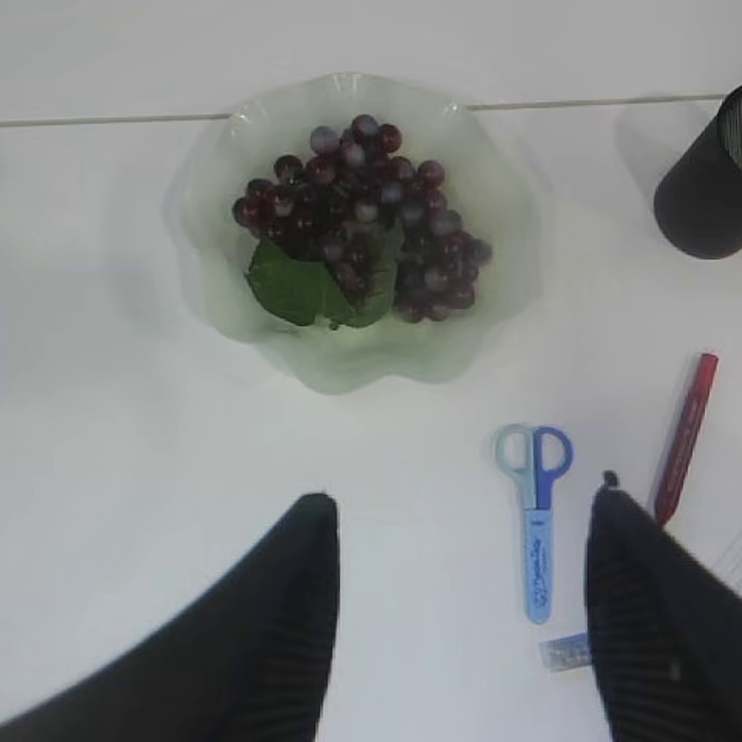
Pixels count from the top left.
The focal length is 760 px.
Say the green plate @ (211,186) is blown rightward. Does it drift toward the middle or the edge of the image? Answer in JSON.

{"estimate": "the middle"}

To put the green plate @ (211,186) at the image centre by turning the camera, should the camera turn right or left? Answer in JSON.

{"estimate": "left"}

